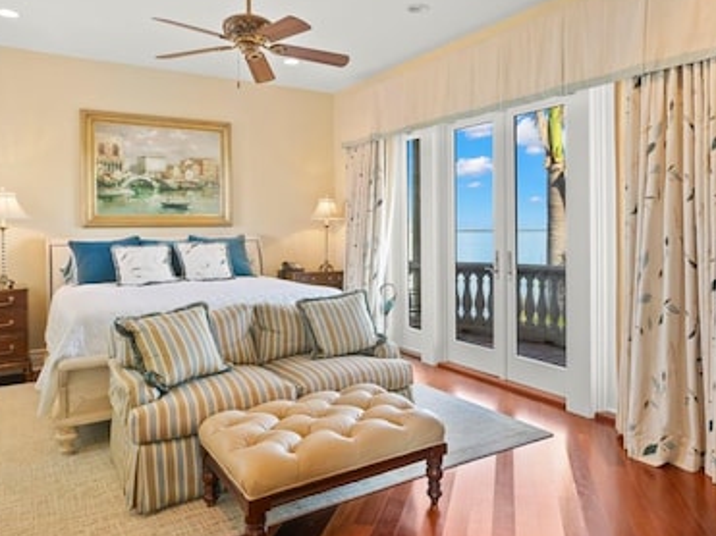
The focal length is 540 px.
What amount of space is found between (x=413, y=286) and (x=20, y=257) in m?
3.57

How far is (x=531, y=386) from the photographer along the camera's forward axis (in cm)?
418

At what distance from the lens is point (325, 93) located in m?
6.38

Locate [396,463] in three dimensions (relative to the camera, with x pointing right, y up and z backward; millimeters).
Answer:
(176, -825, -2375)

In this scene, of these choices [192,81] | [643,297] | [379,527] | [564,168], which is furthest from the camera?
[192,81]

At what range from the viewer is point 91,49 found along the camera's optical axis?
4859 mm

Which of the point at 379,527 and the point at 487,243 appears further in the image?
the point at 487,243

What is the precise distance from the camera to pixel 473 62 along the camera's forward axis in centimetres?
413

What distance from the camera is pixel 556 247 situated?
3.94 m

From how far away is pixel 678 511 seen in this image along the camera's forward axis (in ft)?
7.83

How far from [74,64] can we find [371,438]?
4.67 metres

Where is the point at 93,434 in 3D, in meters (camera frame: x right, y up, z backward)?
(-1.59, -1.00, -3.56)

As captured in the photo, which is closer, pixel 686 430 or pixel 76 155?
pixel 686 430

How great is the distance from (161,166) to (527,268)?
12.1 ft

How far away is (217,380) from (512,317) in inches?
96.7

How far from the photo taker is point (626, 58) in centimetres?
295

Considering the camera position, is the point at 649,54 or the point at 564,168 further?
the point at 564,168

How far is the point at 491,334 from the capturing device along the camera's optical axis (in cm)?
463

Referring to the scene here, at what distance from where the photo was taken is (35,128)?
5.06m

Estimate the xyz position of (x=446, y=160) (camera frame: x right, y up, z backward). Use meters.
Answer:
(0.84, 1.00, -4.91)

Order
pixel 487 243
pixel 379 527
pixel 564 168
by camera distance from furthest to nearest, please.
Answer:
pixel 487 243 > pixel 564 168 > pixel 379 527

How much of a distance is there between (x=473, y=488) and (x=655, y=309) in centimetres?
139

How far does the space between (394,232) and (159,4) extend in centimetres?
287
